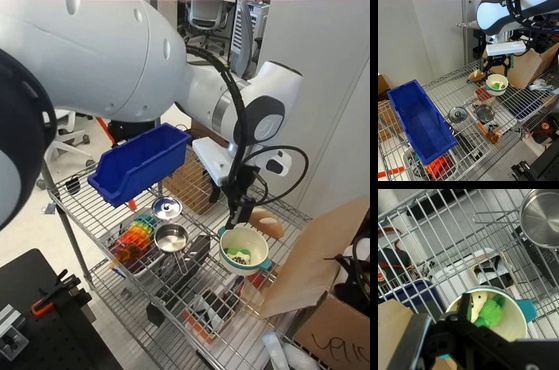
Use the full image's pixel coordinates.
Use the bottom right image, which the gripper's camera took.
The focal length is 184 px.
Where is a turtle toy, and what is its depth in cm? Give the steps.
Location: (491, 312)
Edge pixels: (482, 306), (501, 318)
Size in the image = sqrt((501 - 482)^2 + (318 - 306)^2) = 22 px
Real size ≈ 3.6 cm
Depth = focal length * real size / size in the image = 184 * 3.6 / 22 = 30.1 cm
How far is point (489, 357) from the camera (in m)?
0.08
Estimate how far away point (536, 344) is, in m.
0.10
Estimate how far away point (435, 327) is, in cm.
11.3
